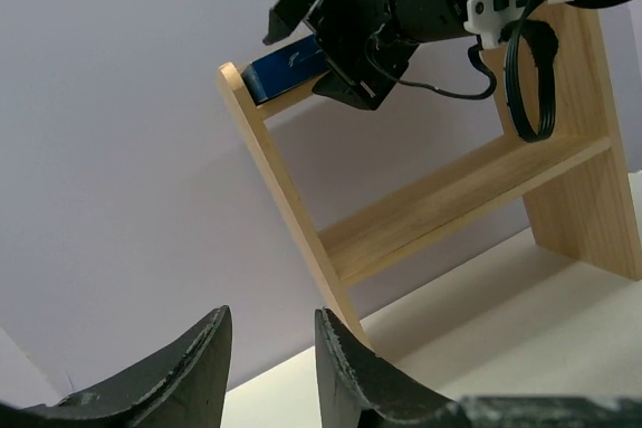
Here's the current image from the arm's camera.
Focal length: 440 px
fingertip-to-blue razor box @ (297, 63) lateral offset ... Right: 0.008 m
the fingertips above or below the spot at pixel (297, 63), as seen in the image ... Below
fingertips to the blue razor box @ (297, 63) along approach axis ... 0.331 m
